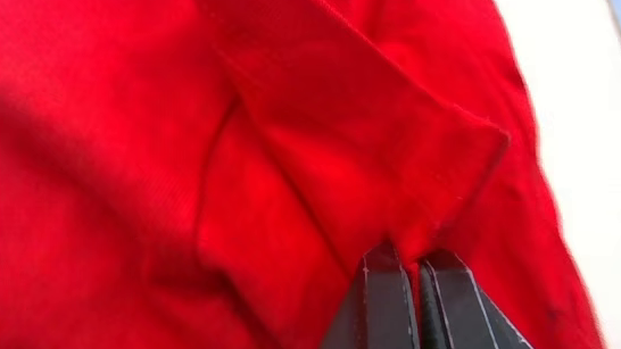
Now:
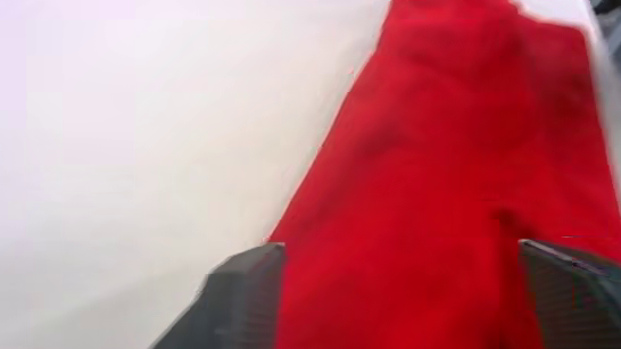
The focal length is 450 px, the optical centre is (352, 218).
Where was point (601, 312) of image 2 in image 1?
on the gripper
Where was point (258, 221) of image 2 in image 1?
out of view
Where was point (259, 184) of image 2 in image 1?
out of view
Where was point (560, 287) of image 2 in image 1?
on the gripper
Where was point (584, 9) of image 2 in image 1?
out of view
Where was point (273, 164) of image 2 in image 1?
out of view
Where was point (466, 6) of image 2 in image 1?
out of view
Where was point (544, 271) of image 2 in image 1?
on the gripper
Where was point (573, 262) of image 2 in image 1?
on the gripper
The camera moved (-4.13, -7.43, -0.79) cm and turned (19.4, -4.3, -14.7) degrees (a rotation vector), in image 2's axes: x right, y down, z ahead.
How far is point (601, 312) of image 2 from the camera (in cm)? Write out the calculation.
Match in image 1: it moves with the camera, so can't triangulate
Depth by eye ≈ 6.8 cm
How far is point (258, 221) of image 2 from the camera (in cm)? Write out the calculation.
Match in image 1: out of view, so can't triangulate
Depth by eye ≈ 17.6 cm
